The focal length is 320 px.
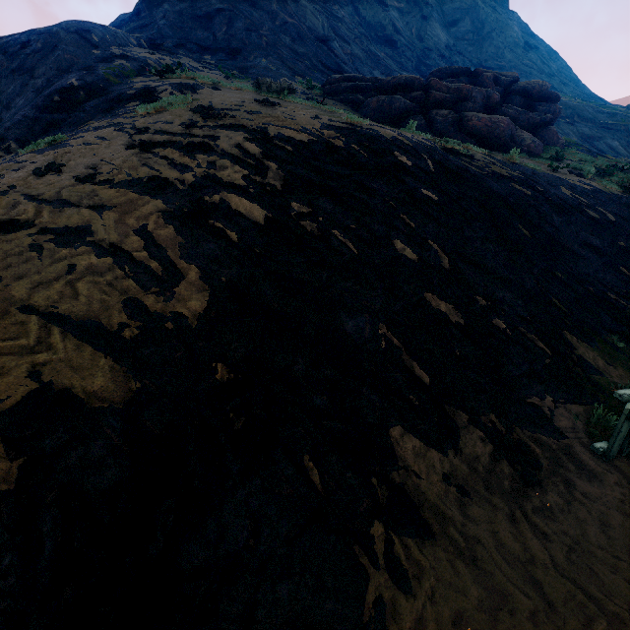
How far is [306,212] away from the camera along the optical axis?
16.6 ft

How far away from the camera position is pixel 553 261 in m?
7.30

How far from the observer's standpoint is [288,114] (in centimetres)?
813

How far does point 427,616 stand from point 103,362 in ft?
9.58

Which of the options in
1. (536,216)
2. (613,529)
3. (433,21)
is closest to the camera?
(613,529)

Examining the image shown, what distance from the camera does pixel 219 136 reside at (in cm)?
620

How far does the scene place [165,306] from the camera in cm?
297

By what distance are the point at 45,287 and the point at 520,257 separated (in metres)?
7.83

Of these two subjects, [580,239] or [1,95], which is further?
[1,95]

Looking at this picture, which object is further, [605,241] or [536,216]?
[605,241]

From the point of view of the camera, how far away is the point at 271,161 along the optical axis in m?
5.77

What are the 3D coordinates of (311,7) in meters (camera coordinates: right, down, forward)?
(-0.29, -25.86, 26.48)

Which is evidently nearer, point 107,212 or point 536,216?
point 107,212

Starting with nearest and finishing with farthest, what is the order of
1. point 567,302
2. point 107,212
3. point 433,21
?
point 107,212, point 567,302, point 433,21

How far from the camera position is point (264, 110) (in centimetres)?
822

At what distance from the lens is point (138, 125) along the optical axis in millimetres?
6738

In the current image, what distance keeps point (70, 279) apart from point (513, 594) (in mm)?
4425

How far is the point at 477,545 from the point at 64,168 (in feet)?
22.6

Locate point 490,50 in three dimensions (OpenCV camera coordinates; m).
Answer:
(24.72, -37.18, 44.31)

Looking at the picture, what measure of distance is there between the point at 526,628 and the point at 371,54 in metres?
38.1

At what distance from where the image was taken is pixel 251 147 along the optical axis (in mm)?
6016

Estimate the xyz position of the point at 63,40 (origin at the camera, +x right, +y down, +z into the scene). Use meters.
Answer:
(-11.91, -12.99, 14.92)

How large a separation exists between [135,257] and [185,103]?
7.06m
